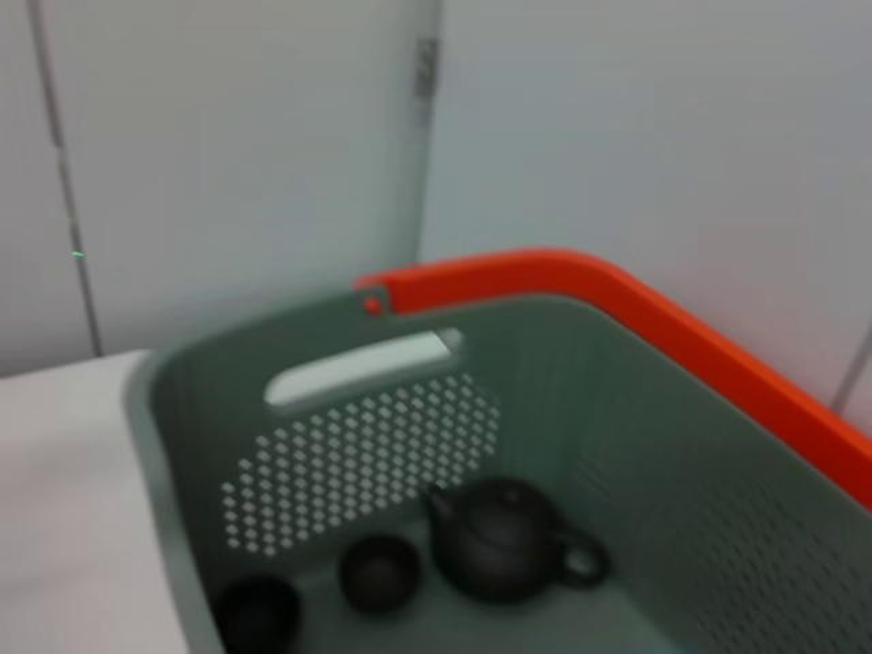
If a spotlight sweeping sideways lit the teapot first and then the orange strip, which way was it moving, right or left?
Right
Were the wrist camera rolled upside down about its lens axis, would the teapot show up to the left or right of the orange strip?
Right
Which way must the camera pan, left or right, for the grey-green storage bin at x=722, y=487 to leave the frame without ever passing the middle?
Left
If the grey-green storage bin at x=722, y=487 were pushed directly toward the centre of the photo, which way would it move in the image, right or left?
Left
